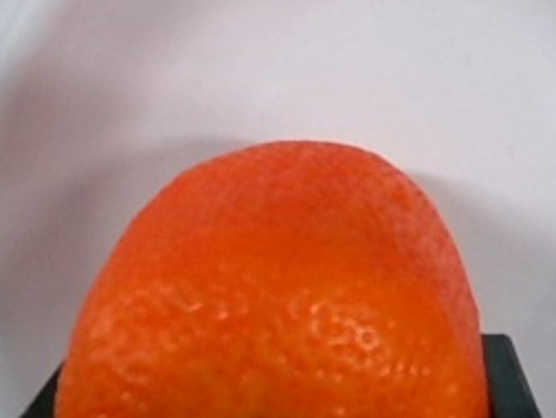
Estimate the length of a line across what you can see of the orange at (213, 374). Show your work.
Real size: about 6.0 cm
Edge pixels: (62, 374), (482, 374)
Size in the image = 482 - 62 = 420 px
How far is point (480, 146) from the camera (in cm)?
17.2
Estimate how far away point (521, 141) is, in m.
0.172
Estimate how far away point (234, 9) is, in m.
0.168
